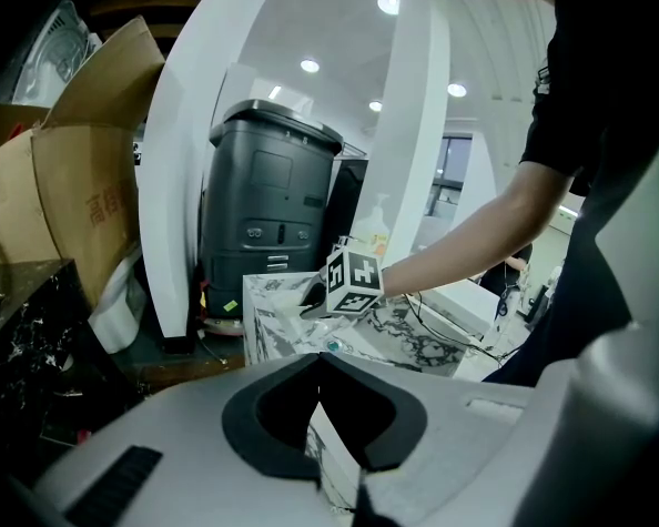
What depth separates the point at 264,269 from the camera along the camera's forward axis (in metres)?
0.709

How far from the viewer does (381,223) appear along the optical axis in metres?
0.459

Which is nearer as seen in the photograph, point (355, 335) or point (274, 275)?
point (274, 275)

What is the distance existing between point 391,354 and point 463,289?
0.632 metres

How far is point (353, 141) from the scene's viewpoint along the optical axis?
16.880ft

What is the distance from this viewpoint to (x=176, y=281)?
508mm

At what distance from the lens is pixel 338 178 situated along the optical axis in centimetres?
103.1

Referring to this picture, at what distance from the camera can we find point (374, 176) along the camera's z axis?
705 millimetres

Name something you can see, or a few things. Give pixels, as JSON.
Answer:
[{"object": "sink", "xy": [276, 308]}]

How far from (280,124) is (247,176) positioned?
0.232m

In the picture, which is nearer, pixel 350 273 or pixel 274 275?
pixel 350 273

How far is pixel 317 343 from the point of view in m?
0.461

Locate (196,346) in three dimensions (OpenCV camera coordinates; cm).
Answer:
(-62.6, 39.7, 61.1)

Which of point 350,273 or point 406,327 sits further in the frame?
point 406,327

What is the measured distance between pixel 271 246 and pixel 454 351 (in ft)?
2.420

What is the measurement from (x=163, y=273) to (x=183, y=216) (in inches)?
13.50

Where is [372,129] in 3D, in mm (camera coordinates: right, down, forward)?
(1653, -5038, 5263)

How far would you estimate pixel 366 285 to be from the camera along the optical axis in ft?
0.737
